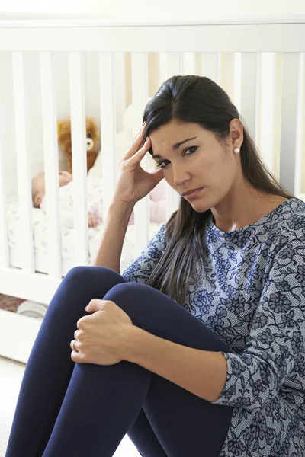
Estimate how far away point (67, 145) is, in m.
3.635
